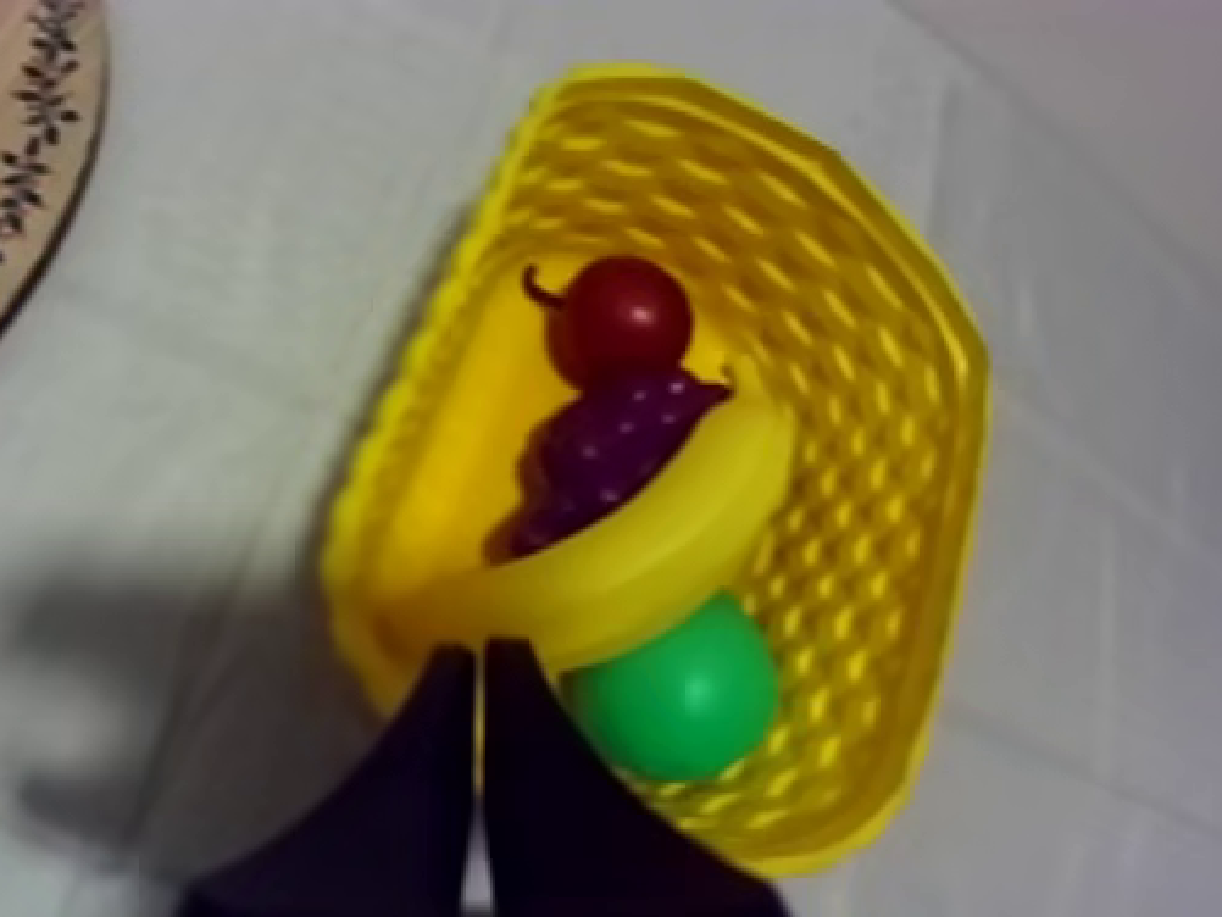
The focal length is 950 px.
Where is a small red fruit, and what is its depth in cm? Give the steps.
Position in the image: (623, 315)
Endpoints: (557, 326), (686, 300)
Size in pixels = √((686 - 557)² + (326 - 300)²) = 132 px
True size ≈ 4.5 cm
Depth = focal length × true size / size in pixels = 950 × 4.5 / 132 = 32.4 cm
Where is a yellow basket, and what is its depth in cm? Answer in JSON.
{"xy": [652, 169], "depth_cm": 30.1}
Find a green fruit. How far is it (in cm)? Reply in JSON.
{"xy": [674, 706], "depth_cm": 27.0}
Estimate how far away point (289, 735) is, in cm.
28.3
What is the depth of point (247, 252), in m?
0.31
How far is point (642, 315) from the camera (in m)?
0.31
